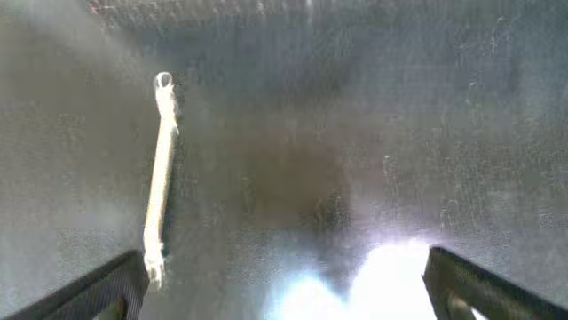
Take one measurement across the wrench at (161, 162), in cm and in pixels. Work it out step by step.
Physical span ~ 22.9 cm
Edge pixels: (154, 282), (168, 73)
Apparent span = sqrt((168 - 154)**2 + (282 - 73)**2) = 209 px
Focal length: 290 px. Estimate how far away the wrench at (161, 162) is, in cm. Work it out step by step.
Depth = focal length * physical span / apparent span = 290 * 22.9 / 209 = 31.8 cm
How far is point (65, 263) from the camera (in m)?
0.30
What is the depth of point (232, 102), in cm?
31.3
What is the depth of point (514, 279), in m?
0.23
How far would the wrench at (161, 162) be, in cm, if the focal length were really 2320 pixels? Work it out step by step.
Depth = focal length * physical span / apparent span = 2320 * 22.9 / 209 = 254.2 cm
